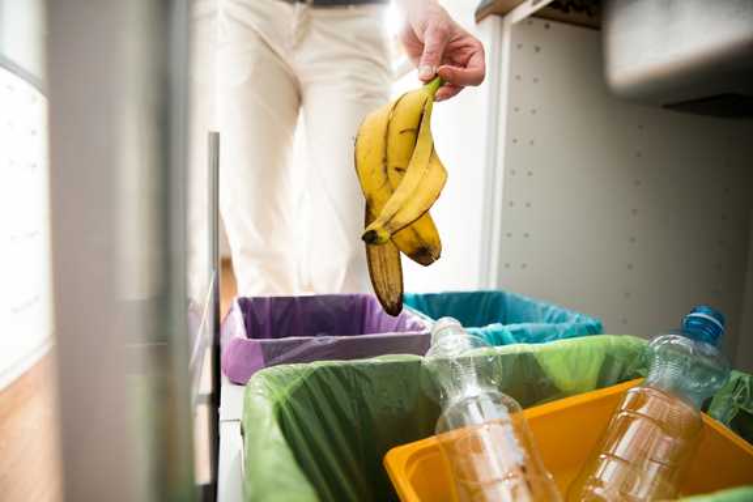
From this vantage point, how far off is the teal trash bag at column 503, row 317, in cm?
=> 86.9 centimetres.
